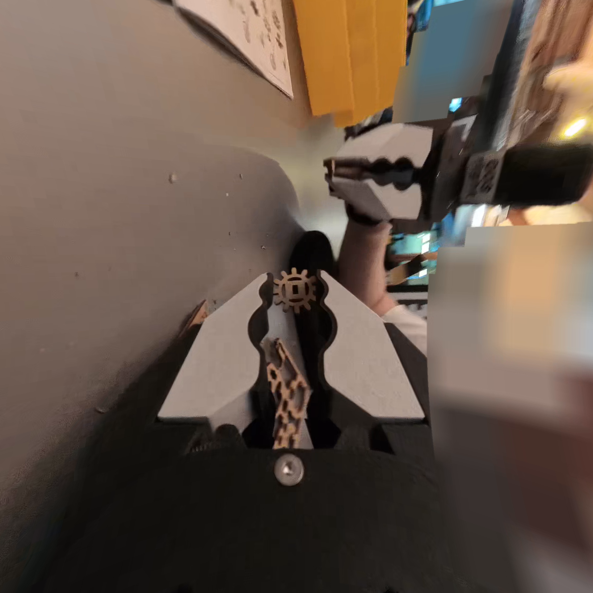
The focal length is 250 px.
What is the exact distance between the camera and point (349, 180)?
147 mm

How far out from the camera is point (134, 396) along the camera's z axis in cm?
6.9

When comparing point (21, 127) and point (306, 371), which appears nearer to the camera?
point (21, 127)

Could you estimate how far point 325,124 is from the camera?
369 millimetres

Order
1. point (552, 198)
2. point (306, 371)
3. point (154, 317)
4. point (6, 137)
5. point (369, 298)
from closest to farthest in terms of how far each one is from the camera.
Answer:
point (6, 137) < point (154, 317) < point (552, 198) < point (306, 371) < point (369, 298)

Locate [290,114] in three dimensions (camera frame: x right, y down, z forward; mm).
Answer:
(-5, -173, 237)

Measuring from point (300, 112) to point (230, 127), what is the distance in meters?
0.154

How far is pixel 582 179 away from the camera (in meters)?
0.157

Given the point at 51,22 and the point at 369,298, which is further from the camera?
the point at 369,298

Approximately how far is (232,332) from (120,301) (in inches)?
1.55

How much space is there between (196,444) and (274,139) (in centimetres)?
21.8

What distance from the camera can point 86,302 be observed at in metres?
0.076

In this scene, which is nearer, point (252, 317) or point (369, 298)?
point (252, 317)

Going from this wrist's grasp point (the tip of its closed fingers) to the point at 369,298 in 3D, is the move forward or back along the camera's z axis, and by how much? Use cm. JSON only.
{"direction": "forward", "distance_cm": 27.7}

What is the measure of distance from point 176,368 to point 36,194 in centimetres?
5.9

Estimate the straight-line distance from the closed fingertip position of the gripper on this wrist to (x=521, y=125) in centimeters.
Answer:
687.5

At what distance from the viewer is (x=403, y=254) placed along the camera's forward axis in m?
4.738

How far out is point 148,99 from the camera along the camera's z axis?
9.6 centimetres

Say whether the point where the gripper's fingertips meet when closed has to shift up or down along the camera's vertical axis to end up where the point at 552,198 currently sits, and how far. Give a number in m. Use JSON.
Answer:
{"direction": "up", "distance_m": 0.053}

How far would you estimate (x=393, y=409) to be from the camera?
65 millimetres

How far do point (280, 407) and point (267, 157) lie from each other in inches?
7.68

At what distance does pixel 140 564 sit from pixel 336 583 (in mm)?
31

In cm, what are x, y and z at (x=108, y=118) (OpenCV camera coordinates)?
(-6.2, -5.9, 8.2)

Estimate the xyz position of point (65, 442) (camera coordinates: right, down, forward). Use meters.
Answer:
(-0.066, 0.042, 0.071)

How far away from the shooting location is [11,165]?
0.061 m

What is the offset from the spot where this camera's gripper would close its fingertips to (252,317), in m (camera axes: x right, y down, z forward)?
(-0.017, 0.022, -0.055)

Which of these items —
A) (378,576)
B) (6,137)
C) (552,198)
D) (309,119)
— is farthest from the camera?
(309,119)
